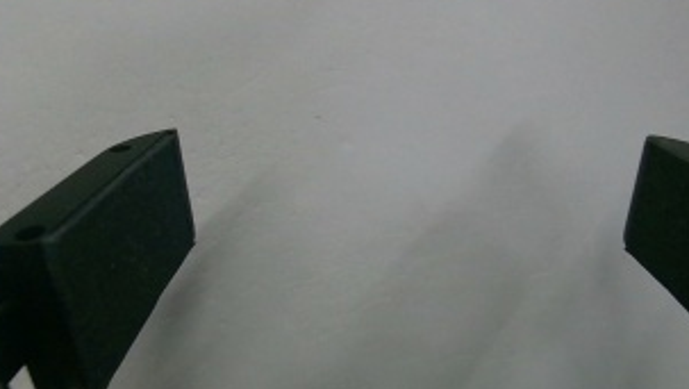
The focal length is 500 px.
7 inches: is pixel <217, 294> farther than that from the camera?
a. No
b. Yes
a.
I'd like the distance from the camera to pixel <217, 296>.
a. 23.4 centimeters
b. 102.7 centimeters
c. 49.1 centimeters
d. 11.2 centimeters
d.
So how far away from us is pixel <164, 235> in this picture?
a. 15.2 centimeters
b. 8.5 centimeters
b.
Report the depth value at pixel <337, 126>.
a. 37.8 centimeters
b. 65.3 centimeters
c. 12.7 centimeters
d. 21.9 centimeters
c.
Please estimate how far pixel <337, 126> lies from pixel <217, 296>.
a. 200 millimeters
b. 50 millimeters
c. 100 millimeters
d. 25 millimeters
b.
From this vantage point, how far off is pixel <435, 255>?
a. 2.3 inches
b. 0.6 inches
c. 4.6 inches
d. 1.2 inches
c.
